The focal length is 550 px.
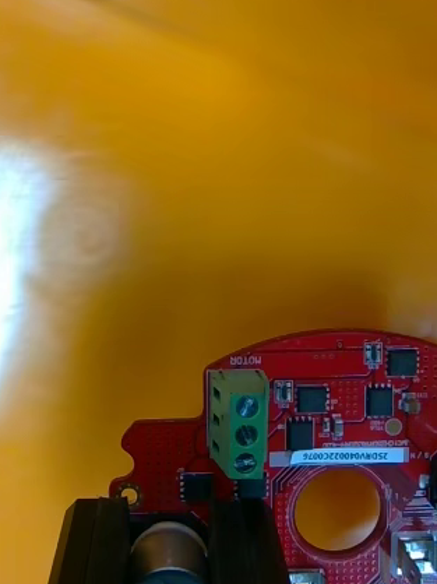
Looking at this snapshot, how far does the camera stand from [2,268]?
11.8 centimetres

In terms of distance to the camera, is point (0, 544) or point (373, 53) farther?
point (0, 544)

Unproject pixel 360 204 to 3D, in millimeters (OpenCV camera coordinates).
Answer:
(30, -19, 120)

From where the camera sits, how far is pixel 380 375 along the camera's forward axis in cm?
11.3

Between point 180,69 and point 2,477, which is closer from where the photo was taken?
point 180,69

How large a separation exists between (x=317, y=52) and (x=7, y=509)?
0.13m

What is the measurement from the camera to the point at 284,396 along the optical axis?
11.1cm

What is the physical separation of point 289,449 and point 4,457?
0.223ft

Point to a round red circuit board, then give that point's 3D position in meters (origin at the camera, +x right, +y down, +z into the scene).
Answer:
(338, 438), at (0.024, 0.029, 0.113)

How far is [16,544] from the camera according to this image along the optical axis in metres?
0.14

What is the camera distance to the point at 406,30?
0.11 m

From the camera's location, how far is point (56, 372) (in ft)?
0.41

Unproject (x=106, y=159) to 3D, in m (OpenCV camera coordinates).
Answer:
(-0.024, -0.028, 0.113)

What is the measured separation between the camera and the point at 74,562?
0.283 ft

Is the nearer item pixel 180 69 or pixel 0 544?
pixel 180 69

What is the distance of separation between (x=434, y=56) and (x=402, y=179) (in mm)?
26

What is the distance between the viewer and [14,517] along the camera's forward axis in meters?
0.14

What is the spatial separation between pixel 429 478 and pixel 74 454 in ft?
0.26
